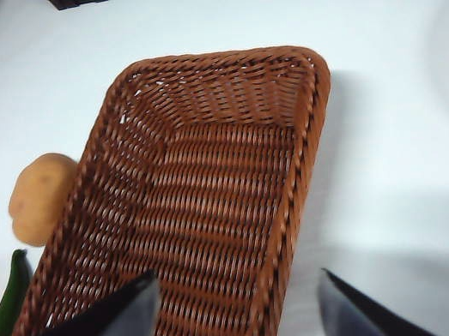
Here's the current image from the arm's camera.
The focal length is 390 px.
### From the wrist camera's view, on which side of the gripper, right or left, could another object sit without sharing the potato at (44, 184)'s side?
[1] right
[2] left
1

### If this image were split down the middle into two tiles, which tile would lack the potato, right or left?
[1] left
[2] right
2

